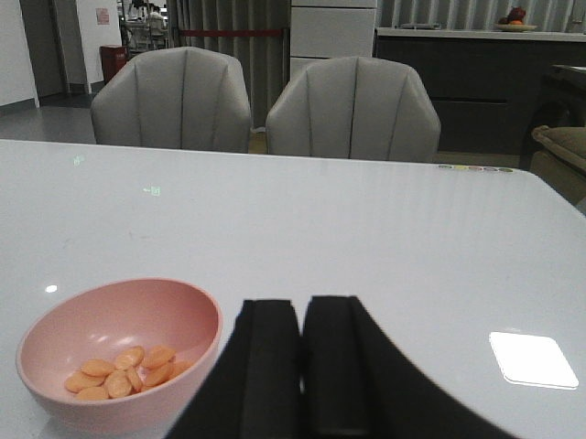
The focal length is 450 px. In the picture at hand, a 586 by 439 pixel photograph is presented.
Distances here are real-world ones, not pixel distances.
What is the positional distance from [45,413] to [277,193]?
466 millimetres

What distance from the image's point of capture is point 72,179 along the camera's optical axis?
2.502ft

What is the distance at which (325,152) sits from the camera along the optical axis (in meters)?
1.350

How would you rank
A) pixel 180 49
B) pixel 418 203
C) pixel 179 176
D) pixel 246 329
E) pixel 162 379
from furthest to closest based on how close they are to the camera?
1. pixel 180 49
2. pixel 179 176
3. pixel 418 203
4. pixel 162 379
5. pixel 246 329

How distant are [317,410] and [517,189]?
79.5cm

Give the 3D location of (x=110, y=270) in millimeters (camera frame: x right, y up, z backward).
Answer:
(-199, -68, -503)

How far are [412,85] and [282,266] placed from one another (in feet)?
3.000

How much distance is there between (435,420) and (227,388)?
0.035 metres

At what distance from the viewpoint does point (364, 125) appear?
1323mm

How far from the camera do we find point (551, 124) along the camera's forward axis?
6.168 ft

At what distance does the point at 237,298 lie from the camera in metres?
0.458

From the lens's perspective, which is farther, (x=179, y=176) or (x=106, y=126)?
(x=106, y=126)

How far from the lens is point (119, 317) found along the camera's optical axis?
1.258 ft

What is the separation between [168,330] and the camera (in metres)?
0.385

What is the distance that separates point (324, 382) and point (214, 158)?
0.839 m

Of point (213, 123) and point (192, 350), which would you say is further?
point (213, 123)

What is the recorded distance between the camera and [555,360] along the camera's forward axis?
0.386 m

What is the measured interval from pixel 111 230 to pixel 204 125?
86.0 cm

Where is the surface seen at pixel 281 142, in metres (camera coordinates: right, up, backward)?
(-0.024, 0.189, -1.273)

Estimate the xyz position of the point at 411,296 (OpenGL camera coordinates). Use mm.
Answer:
(126, -91, -470)

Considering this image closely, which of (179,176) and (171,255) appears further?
(179,176)

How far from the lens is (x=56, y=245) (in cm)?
55.2

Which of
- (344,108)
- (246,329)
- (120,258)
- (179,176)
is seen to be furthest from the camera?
(344,108)
